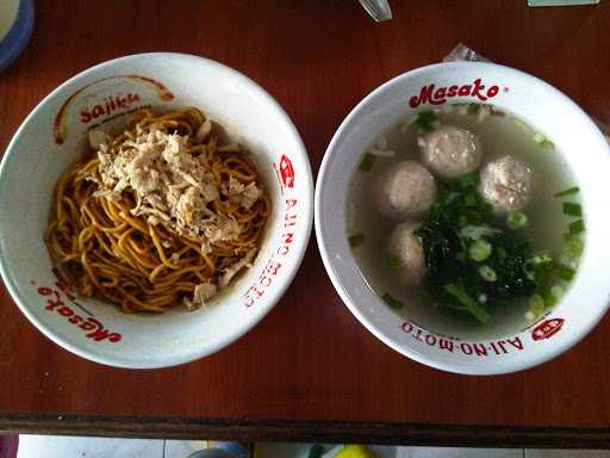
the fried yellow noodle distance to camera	0.514 m
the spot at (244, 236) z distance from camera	0.517 m
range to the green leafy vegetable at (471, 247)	0.522 m
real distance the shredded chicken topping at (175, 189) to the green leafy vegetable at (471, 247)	0.179 m
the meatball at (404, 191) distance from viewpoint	0.521 m
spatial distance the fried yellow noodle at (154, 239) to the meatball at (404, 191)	0.151 m
